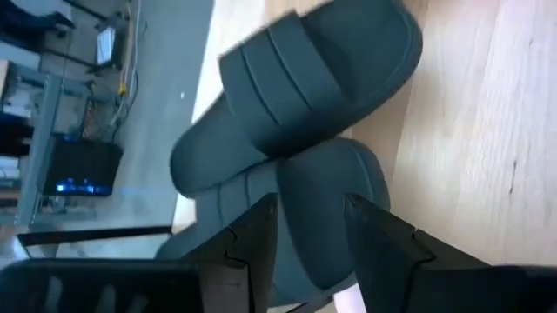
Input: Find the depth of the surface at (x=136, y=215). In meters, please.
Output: About 2.227m
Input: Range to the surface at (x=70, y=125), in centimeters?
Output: About 256.6cm
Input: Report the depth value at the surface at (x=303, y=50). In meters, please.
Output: About 0.174m
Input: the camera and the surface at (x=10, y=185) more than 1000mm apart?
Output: Yep
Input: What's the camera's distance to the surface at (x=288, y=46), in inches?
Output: About 7.0in
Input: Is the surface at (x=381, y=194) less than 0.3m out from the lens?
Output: Yep
